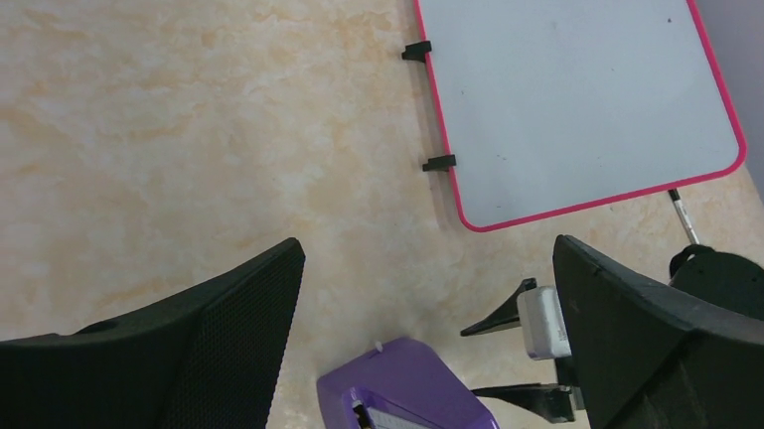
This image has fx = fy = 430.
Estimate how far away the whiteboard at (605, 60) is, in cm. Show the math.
Actual size ≈ 28.1 cm
Edge pixels: (434, 99), (705, 38)
Apparent size = √((705 − 434)² + (99 − 38)²) = 278 px
Depth = focal length × actual size ÷ apparent size = 430 × 28.1 ÷ 278 = 43.5 cm
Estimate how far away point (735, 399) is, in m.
0.062
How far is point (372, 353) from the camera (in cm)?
42.4
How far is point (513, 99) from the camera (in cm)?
47.5
